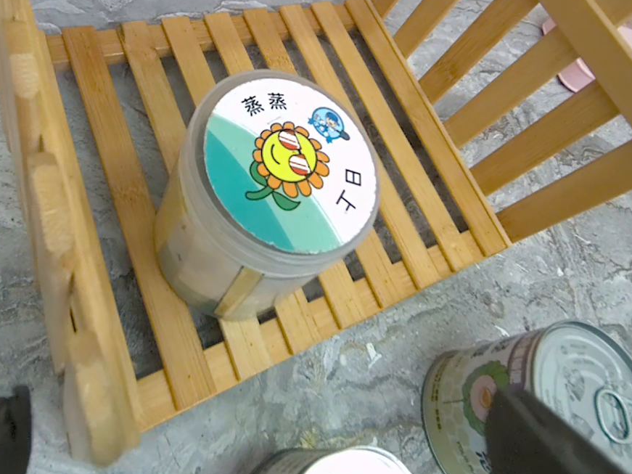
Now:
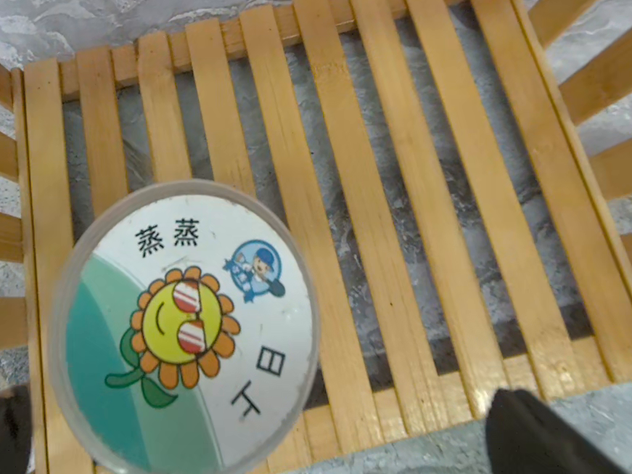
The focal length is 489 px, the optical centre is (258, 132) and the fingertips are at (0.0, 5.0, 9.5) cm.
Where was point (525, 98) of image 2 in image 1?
[402, 87]
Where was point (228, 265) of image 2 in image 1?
[311, 121]
